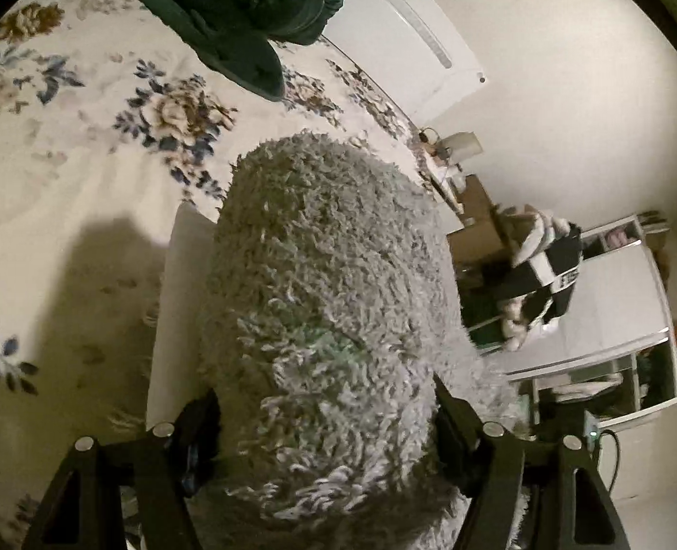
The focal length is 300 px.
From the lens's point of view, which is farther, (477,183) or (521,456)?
(477,183)

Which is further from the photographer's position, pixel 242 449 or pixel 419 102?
pixel 419 102

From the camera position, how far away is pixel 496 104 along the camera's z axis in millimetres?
1191

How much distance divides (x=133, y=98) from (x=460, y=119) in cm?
152.3

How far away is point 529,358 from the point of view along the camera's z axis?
7.010ft

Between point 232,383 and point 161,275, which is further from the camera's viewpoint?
point 161,275

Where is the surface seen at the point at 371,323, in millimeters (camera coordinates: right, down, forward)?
(9, 14, 81)

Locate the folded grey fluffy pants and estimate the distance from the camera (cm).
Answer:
[322,311], 7.8 cm

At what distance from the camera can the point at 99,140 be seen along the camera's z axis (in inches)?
8.75

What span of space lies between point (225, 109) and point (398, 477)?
1.607 ft

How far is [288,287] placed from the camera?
8.0cm

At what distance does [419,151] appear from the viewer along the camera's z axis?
1.16 m

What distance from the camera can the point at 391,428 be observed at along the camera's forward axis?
0.227 ft

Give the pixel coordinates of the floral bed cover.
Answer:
[56, 166]

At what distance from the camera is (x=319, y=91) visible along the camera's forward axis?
0.66 meters

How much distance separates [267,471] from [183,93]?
0.47m

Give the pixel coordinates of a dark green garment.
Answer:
[244, 16]

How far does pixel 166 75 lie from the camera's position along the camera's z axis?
1.011ft

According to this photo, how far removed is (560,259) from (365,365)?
6.307 ft

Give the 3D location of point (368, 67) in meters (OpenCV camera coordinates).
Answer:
(0.140, -0.882, 1.016)

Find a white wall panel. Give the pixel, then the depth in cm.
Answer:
(409,45), 92.2 cm
